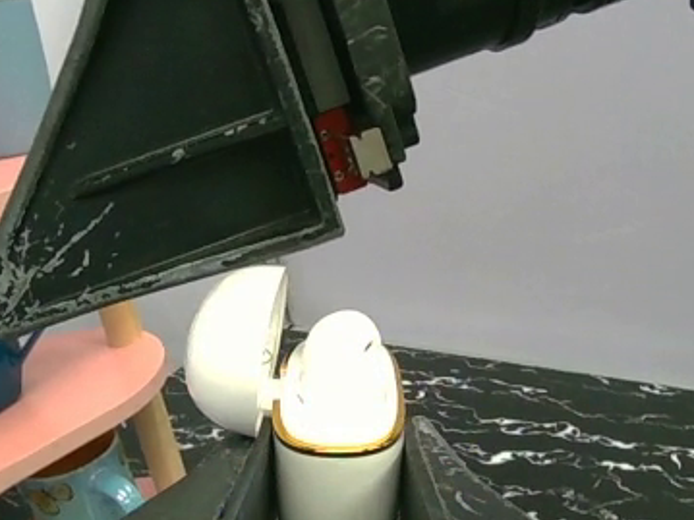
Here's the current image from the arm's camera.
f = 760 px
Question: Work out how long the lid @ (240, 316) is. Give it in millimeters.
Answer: 29 millimeters

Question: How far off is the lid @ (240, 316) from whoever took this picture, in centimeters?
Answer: 13 centimeters

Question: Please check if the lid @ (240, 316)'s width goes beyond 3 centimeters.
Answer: Nope

